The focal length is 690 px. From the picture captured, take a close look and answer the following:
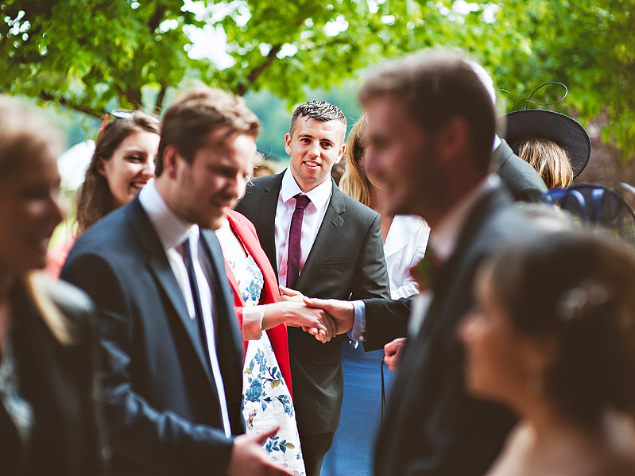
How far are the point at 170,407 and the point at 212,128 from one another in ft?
2.82

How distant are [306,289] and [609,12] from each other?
7.88 metres

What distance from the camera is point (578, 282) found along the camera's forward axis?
1.25m

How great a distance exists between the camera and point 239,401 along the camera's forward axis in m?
2.46

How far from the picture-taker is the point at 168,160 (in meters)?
2.21

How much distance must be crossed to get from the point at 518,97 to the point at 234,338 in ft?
31.4

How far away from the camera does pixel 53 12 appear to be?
20.6ft

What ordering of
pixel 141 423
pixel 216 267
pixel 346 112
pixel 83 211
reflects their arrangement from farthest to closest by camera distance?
1. pixel 346 112
2. pixel 83 211
3. pixel 216 267
4. pixel 141 423

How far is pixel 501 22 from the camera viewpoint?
9169 millimetres

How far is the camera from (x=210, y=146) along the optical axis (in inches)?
84.4

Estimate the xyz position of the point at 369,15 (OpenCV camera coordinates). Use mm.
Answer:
(658, -2788, 8640)

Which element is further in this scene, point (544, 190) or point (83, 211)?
point (83, 211)

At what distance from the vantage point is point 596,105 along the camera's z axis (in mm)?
10121

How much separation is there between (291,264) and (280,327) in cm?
61

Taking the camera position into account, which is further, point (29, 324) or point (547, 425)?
point (29, 324)

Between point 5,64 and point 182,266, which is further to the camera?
point 5,64

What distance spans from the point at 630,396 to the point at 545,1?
10.4 m

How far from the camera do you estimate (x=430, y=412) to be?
1458mm

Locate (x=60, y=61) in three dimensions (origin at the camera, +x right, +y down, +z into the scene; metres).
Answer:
(-2.39, -1.64, 6.45)

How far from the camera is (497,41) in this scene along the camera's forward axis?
29.6ft

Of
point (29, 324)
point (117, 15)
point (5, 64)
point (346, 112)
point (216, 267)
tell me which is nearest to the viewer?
point (29, 324)

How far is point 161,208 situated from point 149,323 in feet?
1.25

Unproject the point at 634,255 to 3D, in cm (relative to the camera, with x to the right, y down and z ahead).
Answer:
(91, 5, 196)
